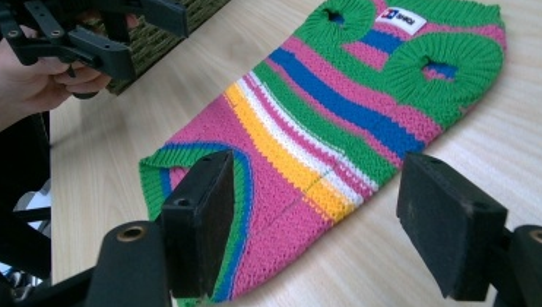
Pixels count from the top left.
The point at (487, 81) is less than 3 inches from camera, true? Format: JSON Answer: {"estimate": false}
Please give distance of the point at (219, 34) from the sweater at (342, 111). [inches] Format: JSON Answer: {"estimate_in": 8.3}
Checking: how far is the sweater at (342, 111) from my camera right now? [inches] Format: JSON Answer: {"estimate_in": 8.1}
